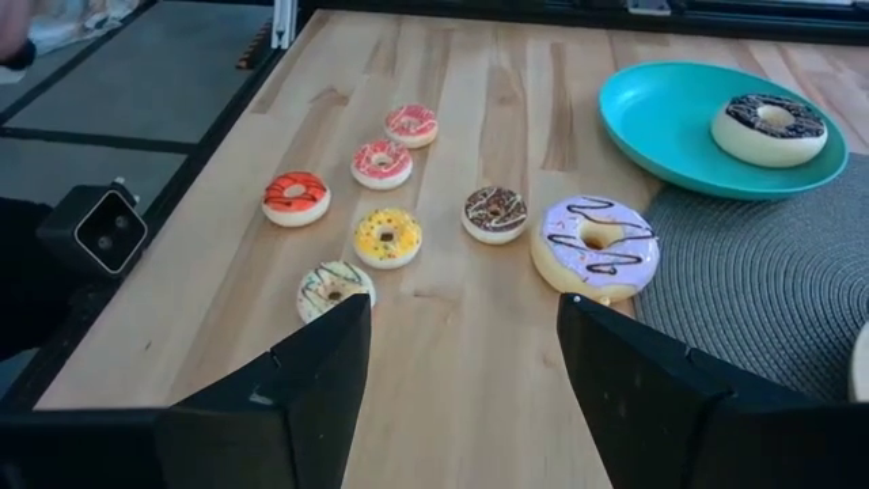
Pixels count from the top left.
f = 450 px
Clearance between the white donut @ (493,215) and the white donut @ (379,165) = 5.9 cm
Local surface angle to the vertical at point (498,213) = 89°
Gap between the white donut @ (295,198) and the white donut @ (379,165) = 2.9 cm
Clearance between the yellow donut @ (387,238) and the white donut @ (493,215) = 3.1 cm
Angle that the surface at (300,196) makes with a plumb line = 87°
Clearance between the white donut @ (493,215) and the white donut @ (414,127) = 8.2 cm
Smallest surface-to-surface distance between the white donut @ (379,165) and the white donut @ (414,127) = 1.2 cm
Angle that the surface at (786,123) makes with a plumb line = 88°
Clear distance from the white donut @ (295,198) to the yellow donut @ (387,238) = 3.4 cm
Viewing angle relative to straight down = 40°
